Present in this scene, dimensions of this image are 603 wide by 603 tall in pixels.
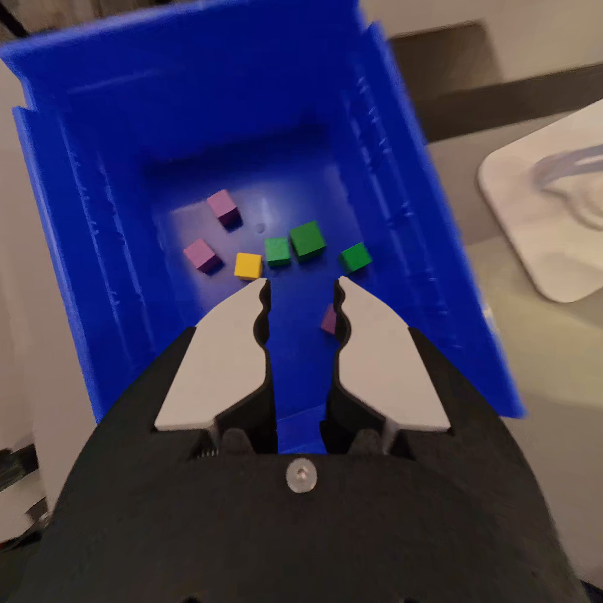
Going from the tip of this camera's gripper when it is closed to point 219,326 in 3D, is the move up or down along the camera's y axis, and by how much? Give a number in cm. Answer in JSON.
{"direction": "down", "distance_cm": 2.0}

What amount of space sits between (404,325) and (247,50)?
21.0cm

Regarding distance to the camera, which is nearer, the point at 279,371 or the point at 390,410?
the point at 390,410

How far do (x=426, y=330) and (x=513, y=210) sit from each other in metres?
0.175

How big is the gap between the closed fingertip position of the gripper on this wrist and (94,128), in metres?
0.202

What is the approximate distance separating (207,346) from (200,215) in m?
0.193

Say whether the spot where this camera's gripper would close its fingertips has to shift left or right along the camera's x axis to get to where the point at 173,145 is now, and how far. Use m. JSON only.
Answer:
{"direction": "left", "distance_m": 0.115}

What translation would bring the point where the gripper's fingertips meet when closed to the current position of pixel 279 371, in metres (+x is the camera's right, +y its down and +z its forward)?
(-0.021, 0.075, 0.089)

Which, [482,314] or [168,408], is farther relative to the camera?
[482,314]

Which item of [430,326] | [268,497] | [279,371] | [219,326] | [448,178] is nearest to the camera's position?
[268,497]

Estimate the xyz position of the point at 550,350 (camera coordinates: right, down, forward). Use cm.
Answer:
(24.4, 4.8, 24.7)

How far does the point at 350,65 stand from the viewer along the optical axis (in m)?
0.184

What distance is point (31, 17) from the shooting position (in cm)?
123.7

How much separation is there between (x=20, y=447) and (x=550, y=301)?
876mm

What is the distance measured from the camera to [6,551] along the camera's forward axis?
486 mm

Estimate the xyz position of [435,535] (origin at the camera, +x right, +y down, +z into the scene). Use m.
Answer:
(0.022, 0.038, 0.042)

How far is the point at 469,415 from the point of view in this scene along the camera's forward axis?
6.4 centimetres

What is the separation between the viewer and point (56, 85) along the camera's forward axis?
0.158 meters

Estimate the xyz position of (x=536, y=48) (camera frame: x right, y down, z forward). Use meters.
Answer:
(0.253, -0.272, 0.272)

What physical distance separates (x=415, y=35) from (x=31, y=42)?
12.93 inches

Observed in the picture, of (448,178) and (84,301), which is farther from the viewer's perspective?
(448,178)

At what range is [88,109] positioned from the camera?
17.6 centimetres

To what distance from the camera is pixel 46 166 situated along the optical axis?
0.461 ft

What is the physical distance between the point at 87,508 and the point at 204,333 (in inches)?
1.98

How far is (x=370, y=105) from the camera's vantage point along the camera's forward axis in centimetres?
17.5

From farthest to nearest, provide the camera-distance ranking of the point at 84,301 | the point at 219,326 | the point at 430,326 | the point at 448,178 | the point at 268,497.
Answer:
1. the point at 448,178
2. the point at 430,326
3. the point at 84,301
4. the point at 219,326
5. the point at 268,497

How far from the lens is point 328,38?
0.179 meters
